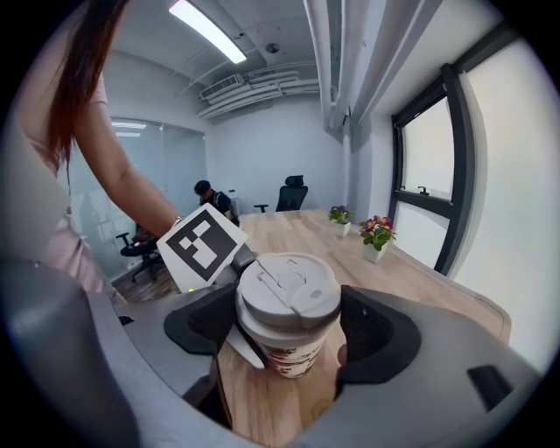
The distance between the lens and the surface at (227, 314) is 0.070 m.
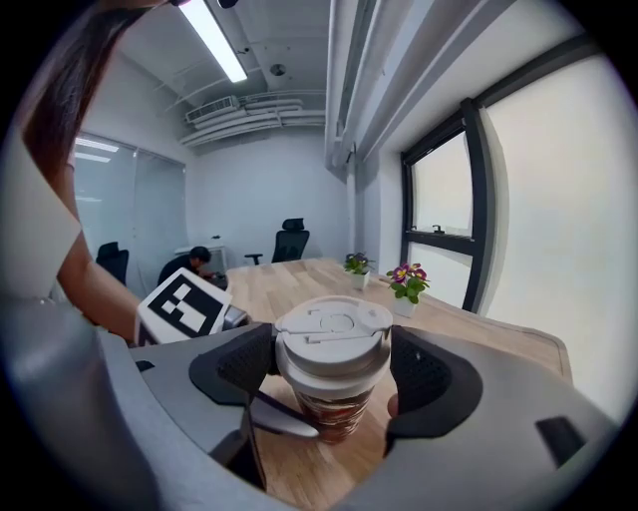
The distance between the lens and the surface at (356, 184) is 2.135 m.
